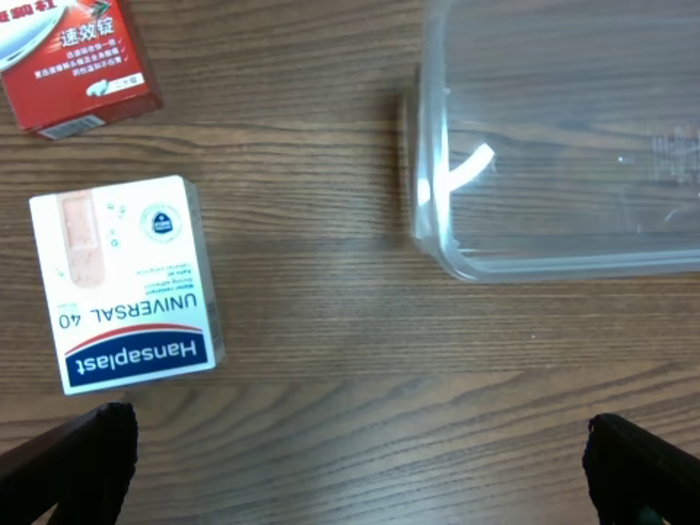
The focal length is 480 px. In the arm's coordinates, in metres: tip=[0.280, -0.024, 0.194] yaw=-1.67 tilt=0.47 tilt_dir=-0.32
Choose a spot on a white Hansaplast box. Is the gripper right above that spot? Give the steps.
White Hansaplast box: pixel (118, 232)
Spot straight below the gripper: (321, 316)
Gap right in the image ≈ -0.109 m
Gap up in the image ≈ 0.048 m
Image right, in the arm's axes = (cos(yaw), sin(yaw)) = (cos(-1.67), sin(-1.67)) = (-0.099, -0.995)
Image up, in the arm's axes = (-sin(yaw), cos(yaw)) = (0.995, -0.099)
Move = gap right * image right + gap up * image up = -0.109 * (-0.099, -0.995) + 0.048 * (0.995, -0.099) = (0.059, 0.104) m
Goal = tip + move = (0.280, -0.024) + (0.059, 0.104) = (0.339, 0.080) m
Distance to move = sqrt(0.059^2 + 0.104^2) = 0.120 m
Lined up (within 0.02 m)? 0.120 >= 0.02, so no
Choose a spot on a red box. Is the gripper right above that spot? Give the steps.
Red box: pixel (63, 43)
Spot straight below the gripper: (321, 316)
Gap right in the image ≈ -0.141 m
Gap up in the image ≈ 0.151 m
Image right, in the arm's axes = (cos(yaw), sin(yaw)) = (cos(-1.67), sin(-1.67)) = (-0.099, -0.995)
Image up, in the arm's axes = (-sin(yaw), cos(yaw)) = (0.995, -0.099)
Move = gap right * image right + gap up * image up = -0.141 * (-0.099, -0.995) + 0.151 * (0.995, -0.099) = (0.164, 0.125) m
Goal = tip + move = (0.280, -0.024) + (0.164, 0.125) = (0.444, 0.101) m
Distance to move = sqrt(0.164^2 + 0.125^2) = 0.206 m
Lined up (within 0.02 m)? 0.206 >= 0.02, so no
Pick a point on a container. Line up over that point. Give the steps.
Container: pixel (601, 133)
Spot straight below the gripper: (321, 316)
Gap right in the image ≈ 0.186 m
Gap up in the image ≈ 0.121 m
Image right, in the arm's axes = (cos(yaw), sin(yaw)) = (cos(-1.67), sin(-1.67)) = (-0.099, -0.995)
Image up, in the arm's axes = (-sin(yaw), cos(yaw)) = (0.995, -0.099)
Move = gap right * image right + gap up * image up = 0.186 * (-0.099, -0.995) + 0.121 * (0.995, -0.099) = (0.102, -0.197) m
Goal = tip + move = (0.280, -0.024) + (0.102, -0.197) = (0.382, -0.221) m
Distance to move = sqrt(0.102^2 + (-0.197)^2) = 0.222 m
Lined up already (within 0.02 m)? 0.222 >= 0.02, so no
